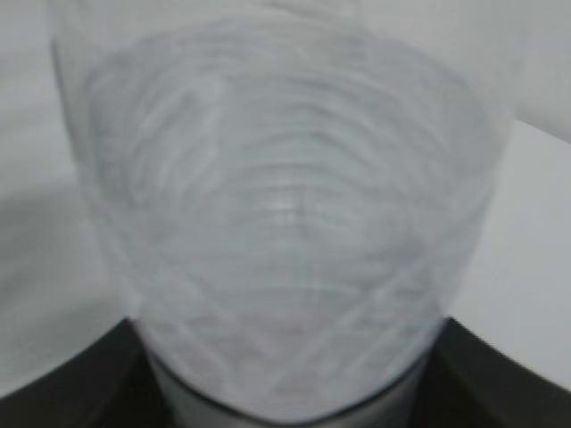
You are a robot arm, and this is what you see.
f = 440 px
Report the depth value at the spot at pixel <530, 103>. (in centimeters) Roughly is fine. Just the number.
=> 44
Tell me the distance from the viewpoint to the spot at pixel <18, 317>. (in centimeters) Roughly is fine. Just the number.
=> 25
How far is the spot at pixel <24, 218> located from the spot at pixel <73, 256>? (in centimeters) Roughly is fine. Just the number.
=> 6
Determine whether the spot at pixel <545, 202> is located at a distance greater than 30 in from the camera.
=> no
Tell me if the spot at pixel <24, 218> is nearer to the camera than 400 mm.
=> yes
